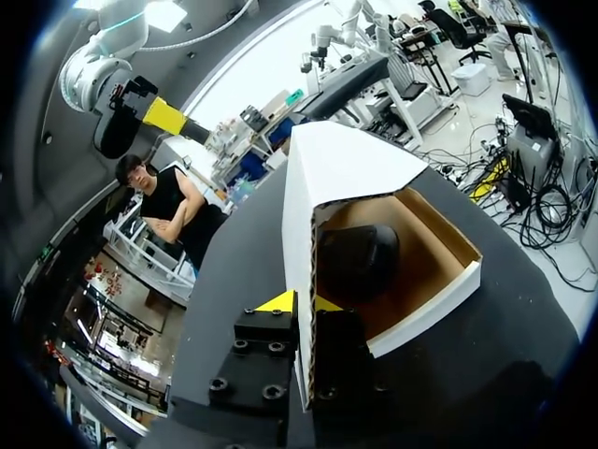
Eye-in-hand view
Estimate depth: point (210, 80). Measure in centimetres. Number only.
330

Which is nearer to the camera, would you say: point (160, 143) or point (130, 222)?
point (130, 222)

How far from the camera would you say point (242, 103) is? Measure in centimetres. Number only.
386

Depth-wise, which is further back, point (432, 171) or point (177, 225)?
point (177, 225)

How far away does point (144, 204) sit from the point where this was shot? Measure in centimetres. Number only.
103

